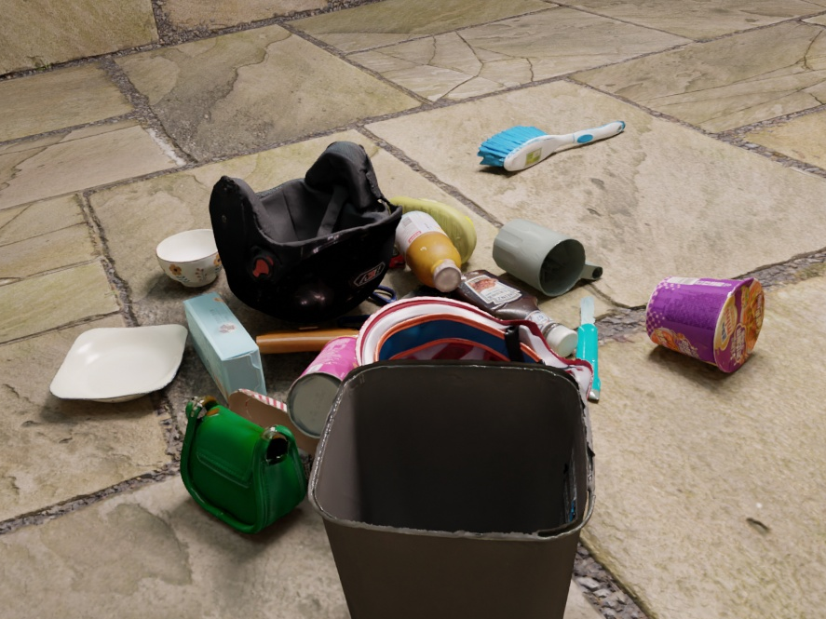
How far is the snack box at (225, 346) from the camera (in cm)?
109.9
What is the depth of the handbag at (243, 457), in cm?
87.1
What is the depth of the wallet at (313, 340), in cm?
110.3
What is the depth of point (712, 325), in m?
0.957
